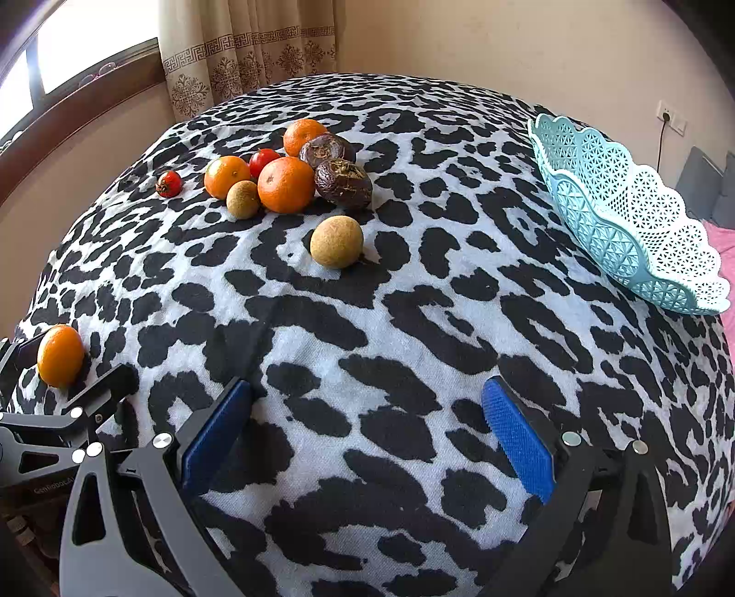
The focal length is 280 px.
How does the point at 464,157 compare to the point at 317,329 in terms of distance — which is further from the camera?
the point at 464,157

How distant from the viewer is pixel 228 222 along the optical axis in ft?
0.582

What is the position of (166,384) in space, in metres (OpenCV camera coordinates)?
(-0.097, 0.041, 0.110)

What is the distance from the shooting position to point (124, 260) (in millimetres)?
160

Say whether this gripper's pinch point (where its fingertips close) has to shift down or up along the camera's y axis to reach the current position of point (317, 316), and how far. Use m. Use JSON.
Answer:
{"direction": "up", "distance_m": 0.030}

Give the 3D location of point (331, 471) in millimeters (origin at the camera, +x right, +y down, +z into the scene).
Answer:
(-12, 62, 89)

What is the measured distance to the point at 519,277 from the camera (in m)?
0.143

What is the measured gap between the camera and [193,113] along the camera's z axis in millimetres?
553

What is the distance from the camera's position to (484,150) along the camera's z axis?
9.01 inches

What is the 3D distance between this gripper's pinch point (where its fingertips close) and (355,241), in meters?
0.067

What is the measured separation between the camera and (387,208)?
178 millimetres

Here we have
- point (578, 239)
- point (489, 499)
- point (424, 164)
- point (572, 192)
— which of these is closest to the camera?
point (489, 499)

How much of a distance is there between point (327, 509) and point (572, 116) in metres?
1.356

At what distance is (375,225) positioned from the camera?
16.8 cm

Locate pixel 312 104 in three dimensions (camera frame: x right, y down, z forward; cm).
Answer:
(-7.0, -26.9, 31.2)

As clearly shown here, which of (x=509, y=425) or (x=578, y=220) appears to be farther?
(x=578, y=220)

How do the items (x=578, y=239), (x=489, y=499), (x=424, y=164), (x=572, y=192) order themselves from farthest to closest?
(x=424, y=164) > (x=578, y=239) > (x=572, y=192) > (x=489, y=499)

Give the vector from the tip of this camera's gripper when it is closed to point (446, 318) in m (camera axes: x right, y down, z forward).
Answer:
(0.038, -0.029, 0.000)

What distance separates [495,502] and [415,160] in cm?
23.8

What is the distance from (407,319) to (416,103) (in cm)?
32.8

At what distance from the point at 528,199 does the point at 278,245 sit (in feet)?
0.614

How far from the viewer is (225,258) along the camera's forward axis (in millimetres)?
156

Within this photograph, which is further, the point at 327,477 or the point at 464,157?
the point at 464,157

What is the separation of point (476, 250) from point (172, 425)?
0.185 metres

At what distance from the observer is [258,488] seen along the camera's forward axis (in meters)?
0.084

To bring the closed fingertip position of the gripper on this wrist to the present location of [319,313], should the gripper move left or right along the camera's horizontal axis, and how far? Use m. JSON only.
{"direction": "left", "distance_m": 0.022}

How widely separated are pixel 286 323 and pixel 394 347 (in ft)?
0.167
